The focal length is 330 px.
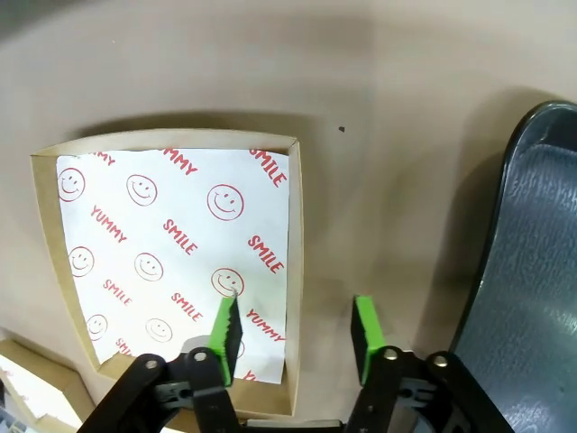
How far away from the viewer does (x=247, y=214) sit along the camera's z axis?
152 mm

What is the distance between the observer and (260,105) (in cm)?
13.4

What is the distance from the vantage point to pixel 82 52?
0.434ft

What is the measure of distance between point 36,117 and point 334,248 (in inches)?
7.48

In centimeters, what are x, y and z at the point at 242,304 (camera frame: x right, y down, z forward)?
(-2.5, 4.3, 17.1)

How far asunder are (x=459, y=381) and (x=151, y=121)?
16.4 centimetres

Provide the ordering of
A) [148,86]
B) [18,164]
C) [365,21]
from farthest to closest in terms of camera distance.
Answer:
[18,164]
[148,86]
[365,21]

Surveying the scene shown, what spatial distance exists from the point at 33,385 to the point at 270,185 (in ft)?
1.102

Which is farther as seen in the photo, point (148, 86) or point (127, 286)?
point (127, 286)

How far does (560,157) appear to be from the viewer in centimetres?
11.6

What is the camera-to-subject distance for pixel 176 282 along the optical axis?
172mm

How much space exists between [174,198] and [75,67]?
0.312 feet

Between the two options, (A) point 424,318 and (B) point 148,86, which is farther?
(A) point 424,318

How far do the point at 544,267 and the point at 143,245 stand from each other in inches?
8.52

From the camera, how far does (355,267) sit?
0.510 feet

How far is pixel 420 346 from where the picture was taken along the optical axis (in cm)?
16.8

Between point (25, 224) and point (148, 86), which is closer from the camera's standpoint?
point (148, 86)

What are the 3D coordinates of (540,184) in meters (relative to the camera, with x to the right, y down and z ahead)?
(0.119, -0.019, 0.122)

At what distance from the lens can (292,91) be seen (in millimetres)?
130

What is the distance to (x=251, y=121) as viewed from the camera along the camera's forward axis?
137mm

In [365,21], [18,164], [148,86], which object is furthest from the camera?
[18,164]

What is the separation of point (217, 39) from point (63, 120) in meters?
0.101

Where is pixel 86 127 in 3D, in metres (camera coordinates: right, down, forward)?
(-0.109, -0.052, 0.147)
